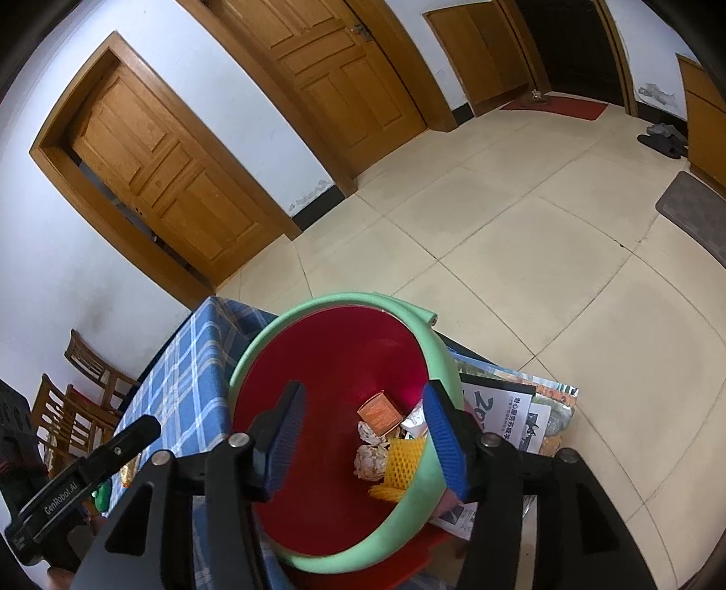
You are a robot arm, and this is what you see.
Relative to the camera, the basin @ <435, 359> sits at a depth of 0.17 m.
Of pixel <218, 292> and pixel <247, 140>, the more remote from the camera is pixel <218, 292>.
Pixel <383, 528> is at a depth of 0.11 m.
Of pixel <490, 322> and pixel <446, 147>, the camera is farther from pixel <446, 147>.
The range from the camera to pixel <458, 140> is 1.53 m.
